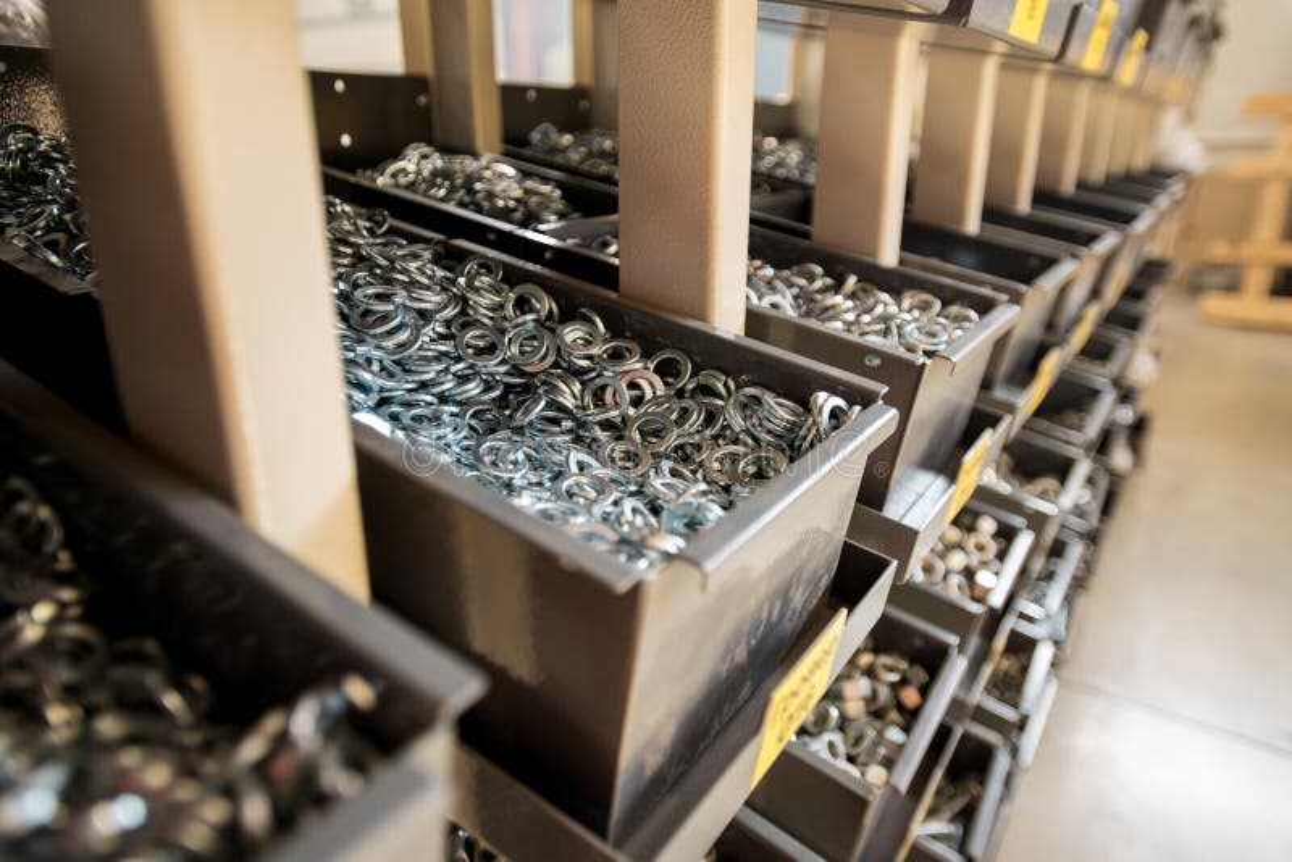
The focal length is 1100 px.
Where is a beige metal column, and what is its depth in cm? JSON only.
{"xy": [864, 133], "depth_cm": 89.4}
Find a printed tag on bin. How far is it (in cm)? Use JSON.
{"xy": [798, 694], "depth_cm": 57.9}
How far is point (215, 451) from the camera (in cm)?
42.2
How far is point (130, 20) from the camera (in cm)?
37.3
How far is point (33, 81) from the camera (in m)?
0.87
